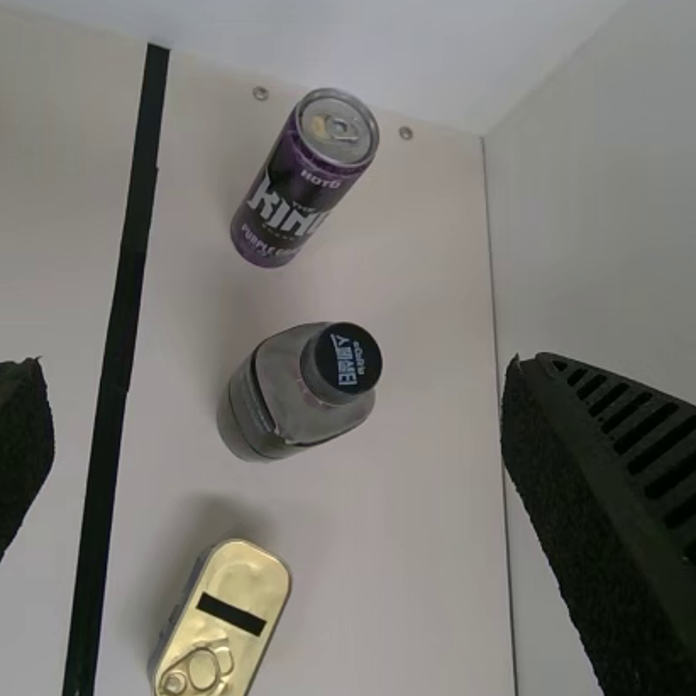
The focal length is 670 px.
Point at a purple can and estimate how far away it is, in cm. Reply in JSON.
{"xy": [329, 139], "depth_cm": 39.4}
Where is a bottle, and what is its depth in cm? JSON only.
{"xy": [302, 392], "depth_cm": 34.9}
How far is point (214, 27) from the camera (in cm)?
53.0
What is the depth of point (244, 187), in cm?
53.8
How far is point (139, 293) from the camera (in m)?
0.478
